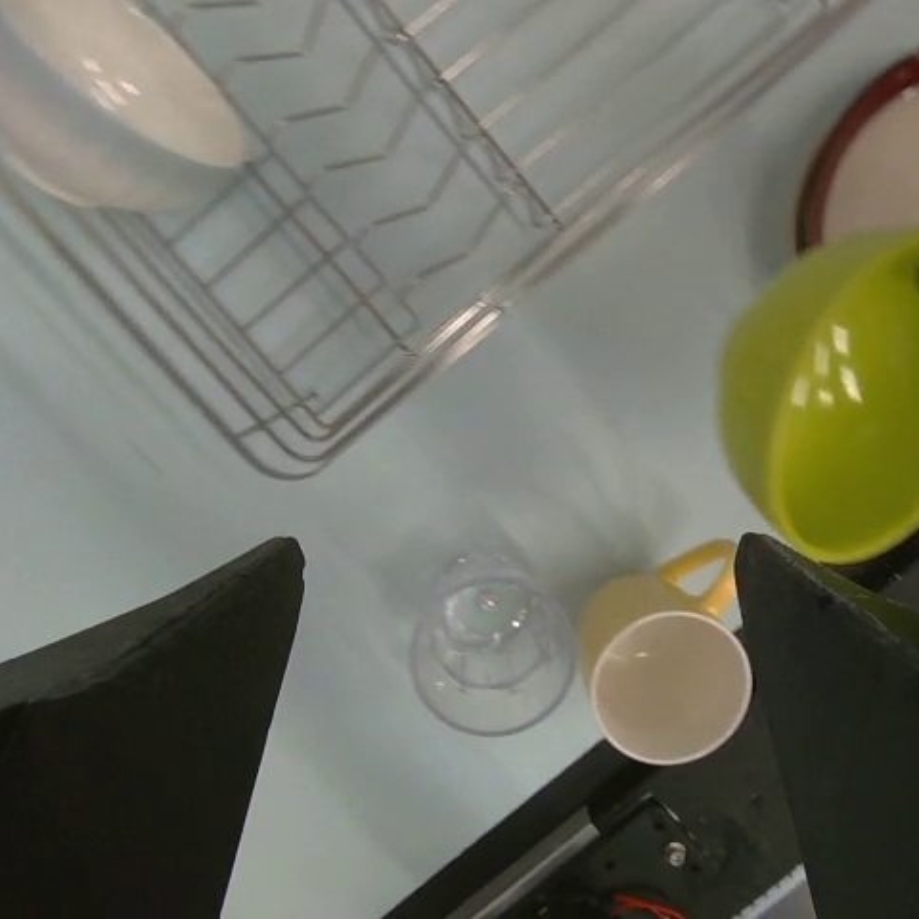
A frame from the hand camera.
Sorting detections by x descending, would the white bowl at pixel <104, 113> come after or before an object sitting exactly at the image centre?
after
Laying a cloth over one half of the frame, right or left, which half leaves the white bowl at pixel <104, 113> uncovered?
right
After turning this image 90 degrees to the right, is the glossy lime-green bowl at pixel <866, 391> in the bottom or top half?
bottom
